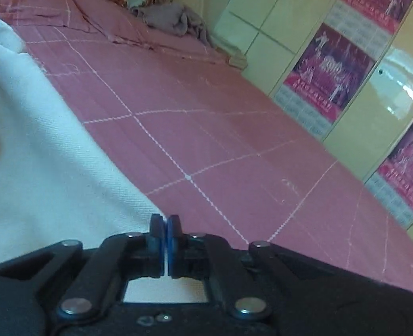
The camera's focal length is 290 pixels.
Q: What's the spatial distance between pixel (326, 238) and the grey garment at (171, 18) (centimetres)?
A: 108.5
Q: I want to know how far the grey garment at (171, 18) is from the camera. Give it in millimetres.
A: 1185
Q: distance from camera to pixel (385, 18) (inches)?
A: 56.8
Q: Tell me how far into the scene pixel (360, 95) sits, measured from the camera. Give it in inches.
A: 65.3
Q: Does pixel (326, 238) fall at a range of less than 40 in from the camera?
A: yes
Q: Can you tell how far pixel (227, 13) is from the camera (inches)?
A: 77.7
